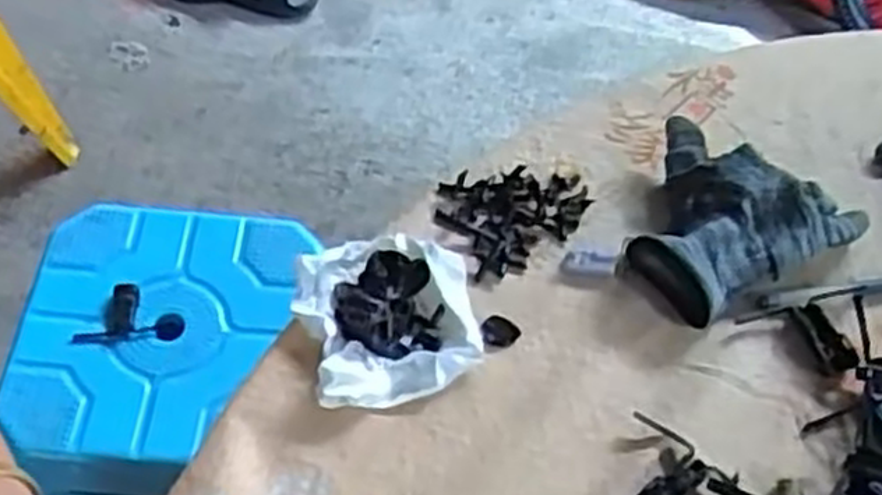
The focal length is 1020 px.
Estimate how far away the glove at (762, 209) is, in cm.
60.5
